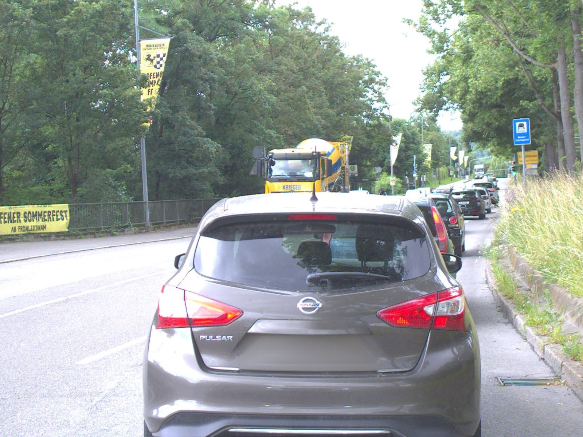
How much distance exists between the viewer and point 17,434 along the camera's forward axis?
7896mm

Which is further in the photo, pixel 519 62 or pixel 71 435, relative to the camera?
pixel 519 62

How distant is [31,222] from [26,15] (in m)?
7.67

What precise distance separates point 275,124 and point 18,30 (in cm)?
1992

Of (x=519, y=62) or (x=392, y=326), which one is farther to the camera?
(x=519, y=62)

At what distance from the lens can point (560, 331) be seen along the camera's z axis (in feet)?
38.6

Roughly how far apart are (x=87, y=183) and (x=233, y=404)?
41331 millimetres

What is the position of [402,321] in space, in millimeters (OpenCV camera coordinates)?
(537, 496, 6063)

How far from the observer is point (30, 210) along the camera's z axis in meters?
40.7

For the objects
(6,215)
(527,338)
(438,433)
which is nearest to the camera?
(438,433)

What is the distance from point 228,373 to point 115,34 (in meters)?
40.3

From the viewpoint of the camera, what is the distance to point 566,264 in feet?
47.8

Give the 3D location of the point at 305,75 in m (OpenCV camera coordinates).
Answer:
(0.81, -7.90, 69.51)

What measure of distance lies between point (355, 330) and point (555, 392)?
4153 millimetres

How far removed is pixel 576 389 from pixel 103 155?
37.5 m

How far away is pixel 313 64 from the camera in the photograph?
262 feet

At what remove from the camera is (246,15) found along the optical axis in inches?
2681

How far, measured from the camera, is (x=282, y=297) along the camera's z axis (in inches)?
240

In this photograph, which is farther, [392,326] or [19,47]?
[19,47]

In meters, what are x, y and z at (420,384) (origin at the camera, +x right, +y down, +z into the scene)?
(0.62, 0.79, 5.98)

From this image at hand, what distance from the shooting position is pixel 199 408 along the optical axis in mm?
6007

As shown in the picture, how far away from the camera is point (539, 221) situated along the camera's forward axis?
62.8 feet

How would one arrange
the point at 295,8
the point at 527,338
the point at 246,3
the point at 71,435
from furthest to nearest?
the point at 295,8 → the point at 246,3 → the point at 527,338 → the point at 71,435
